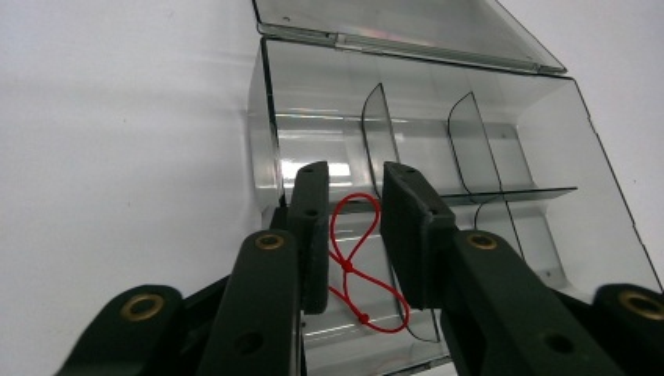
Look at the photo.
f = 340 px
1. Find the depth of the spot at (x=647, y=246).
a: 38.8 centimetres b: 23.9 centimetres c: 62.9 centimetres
b
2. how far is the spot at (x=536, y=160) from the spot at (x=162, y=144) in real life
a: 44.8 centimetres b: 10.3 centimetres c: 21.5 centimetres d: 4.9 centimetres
c
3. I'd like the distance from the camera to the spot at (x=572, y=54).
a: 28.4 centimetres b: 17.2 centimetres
a
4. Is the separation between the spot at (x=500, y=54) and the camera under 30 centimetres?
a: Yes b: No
a
